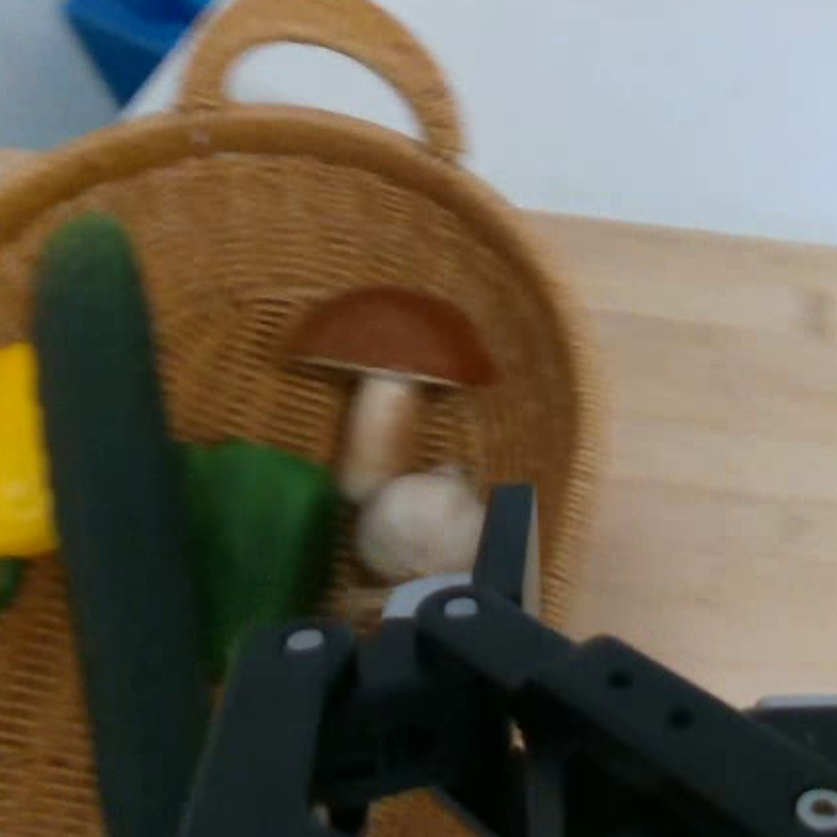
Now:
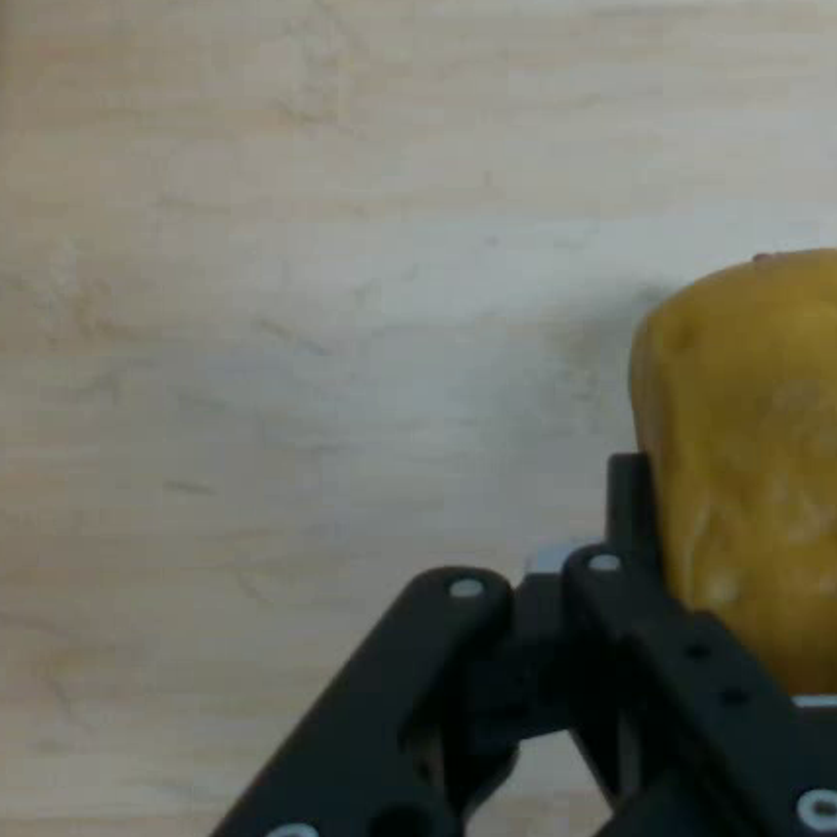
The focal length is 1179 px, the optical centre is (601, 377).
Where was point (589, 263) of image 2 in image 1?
out of view
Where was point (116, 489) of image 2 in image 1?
out of view
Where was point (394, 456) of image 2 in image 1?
out of view
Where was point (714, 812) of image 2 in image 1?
on the gripper
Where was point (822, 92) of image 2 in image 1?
out of view
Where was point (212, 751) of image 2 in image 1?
out of view
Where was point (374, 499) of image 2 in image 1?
out of view
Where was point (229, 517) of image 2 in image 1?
out of view
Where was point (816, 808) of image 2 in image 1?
on the gripper
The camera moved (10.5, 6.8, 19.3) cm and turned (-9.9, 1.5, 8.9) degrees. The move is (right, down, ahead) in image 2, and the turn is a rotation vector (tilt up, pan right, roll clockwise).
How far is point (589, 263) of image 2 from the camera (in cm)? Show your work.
Same point in image 1: out of view, so can't triangulate
Depth ≈ 24.5 cm
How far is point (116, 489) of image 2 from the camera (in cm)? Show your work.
Same point in image 1: out of view, so can't triangulate
Depth ≈ 23.6 cm
